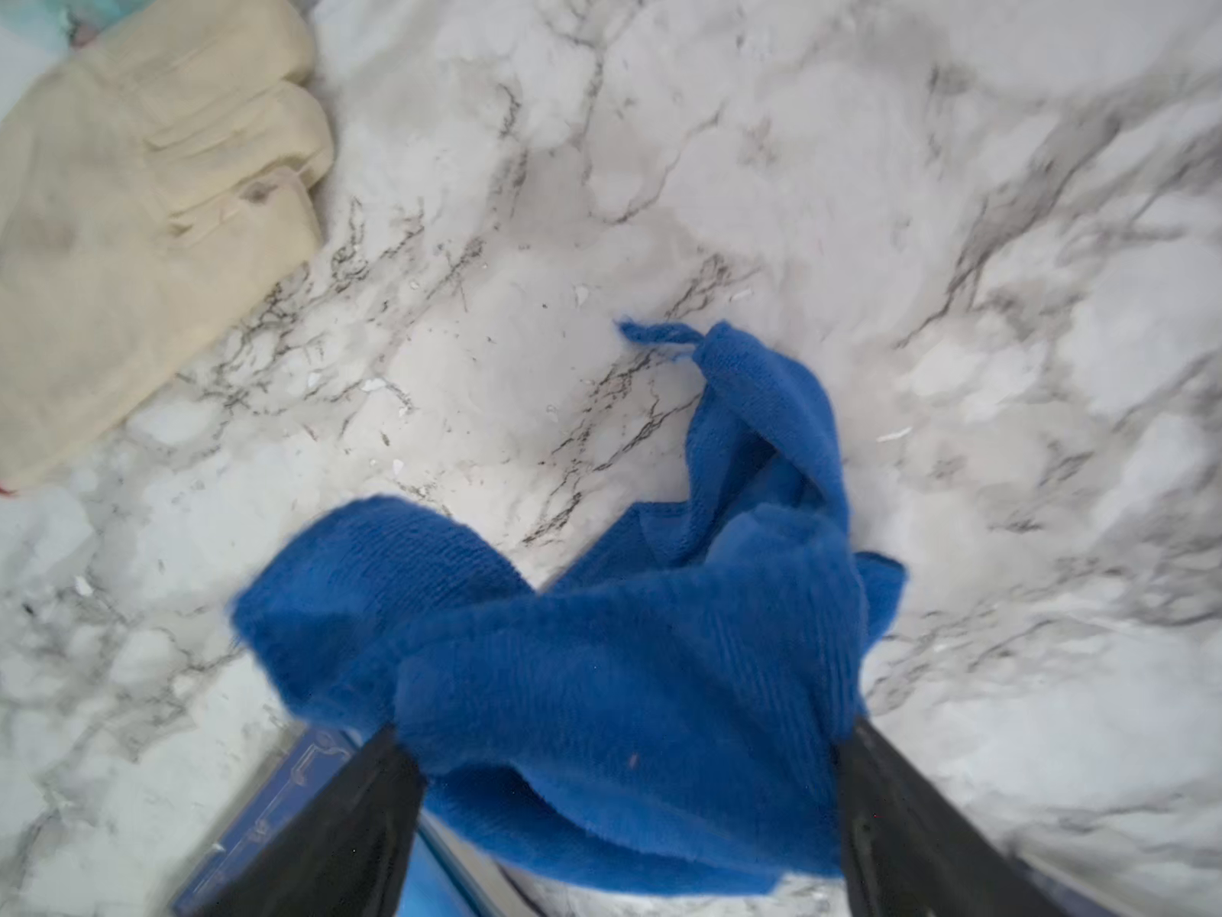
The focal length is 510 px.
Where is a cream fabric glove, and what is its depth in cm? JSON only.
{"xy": [126, 221], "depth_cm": 21.5}
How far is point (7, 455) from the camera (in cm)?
24.8
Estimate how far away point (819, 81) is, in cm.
17.0
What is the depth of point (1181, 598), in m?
0.157
